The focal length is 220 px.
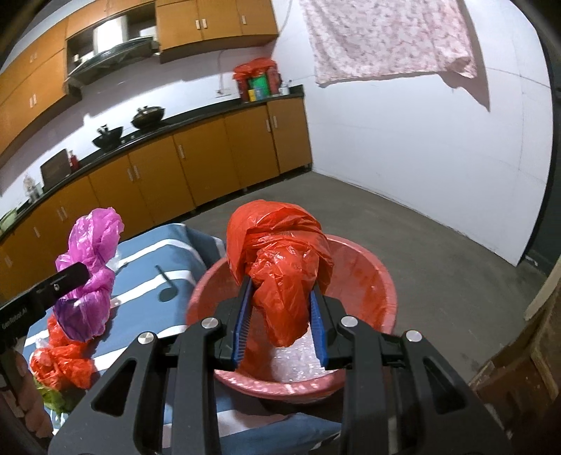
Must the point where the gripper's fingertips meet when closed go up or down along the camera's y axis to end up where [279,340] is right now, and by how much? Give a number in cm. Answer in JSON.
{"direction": "down", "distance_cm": 1.9}

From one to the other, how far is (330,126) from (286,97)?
18.55 inches

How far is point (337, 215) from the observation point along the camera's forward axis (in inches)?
53.22

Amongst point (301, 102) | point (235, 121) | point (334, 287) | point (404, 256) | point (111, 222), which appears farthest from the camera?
point (301, 102)

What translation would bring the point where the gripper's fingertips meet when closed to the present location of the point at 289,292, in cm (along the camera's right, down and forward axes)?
(0.4, -0.6, -3.2)

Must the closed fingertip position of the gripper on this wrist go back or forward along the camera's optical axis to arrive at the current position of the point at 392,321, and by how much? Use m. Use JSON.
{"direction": "forward", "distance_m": 0.071}

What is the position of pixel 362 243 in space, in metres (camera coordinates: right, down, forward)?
(0.439, 0.083, 1.083)

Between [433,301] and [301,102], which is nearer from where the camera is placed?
[433,301]

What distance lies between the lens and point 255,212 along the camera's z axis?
0.425 ft

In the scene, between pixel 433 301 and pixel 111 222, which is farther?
pixel 433 301

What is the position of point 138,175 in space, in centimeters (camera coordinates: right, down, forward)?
(-106.2, -39.4, 134.5)

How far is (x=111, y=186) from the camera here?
1.259 m

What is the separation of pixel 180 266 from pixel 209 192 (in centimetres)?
143.2

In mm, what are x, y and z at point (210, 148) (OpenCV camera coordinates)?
(-533, -614, 1552)

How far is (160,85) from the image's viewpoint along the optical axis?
4.969 feet

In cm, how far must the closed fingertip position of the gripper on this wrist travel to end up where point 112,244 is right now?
15.8

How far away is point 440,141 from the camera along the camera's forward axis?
84.1 cm

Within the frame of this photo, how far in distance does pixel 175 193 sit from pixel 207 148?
431 mm

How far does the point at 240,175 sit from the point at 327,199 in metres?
0.753

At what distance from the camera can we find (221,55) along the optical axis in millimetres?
1647

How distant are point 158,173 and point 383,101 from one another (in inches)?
64.76

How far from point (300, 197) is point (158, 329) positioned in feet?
4.932

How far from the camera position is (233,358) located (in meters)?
0.061

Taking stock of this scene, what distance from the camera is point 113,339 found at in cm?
22.3

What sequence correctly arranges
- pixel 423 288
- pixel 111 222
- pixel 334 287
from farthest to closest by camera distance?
pixel 423 288
pixel 334 287
pixel 111 222

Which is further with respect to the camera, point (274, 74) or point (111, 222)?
point (274, 74)

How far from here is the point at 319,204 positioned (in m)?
1.499
